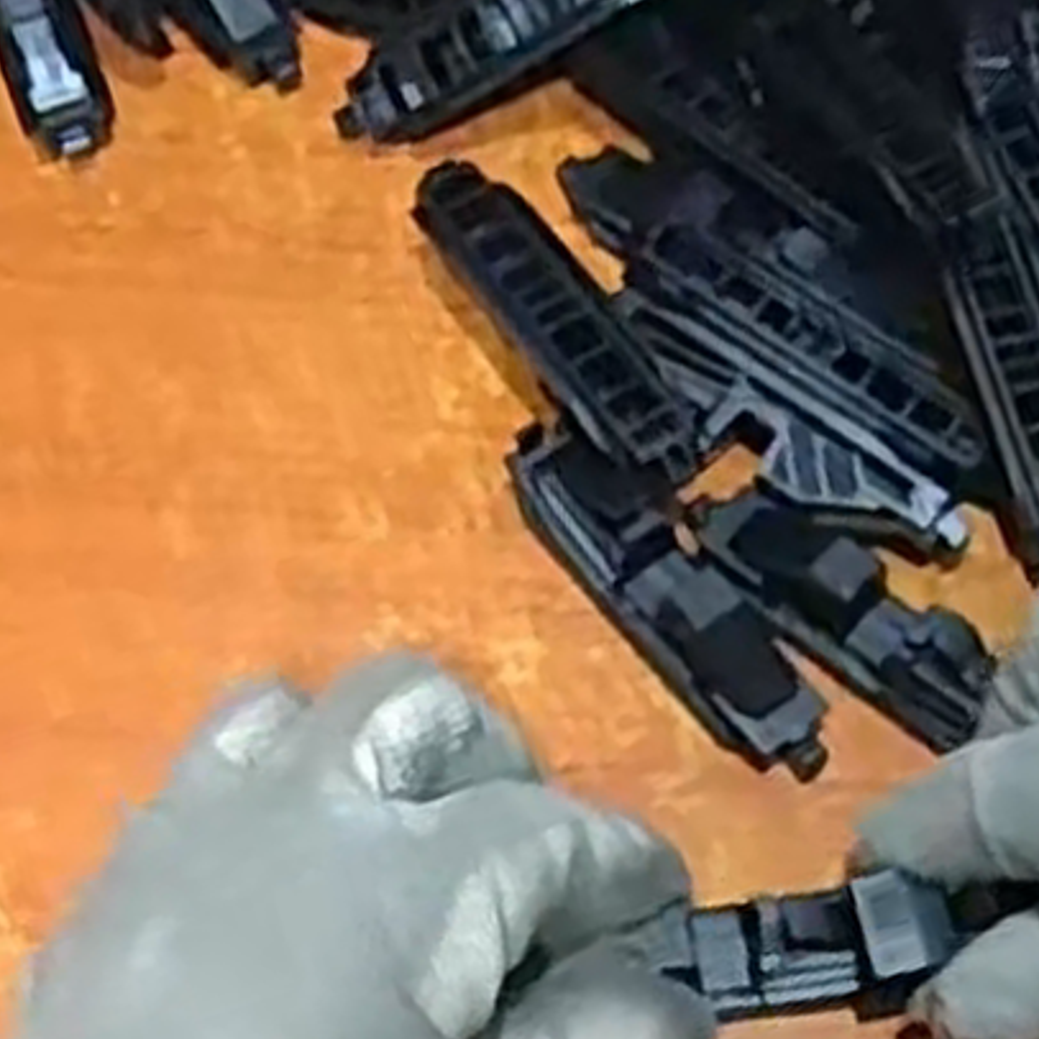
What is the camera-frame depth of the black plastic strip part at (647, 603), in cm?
36.6
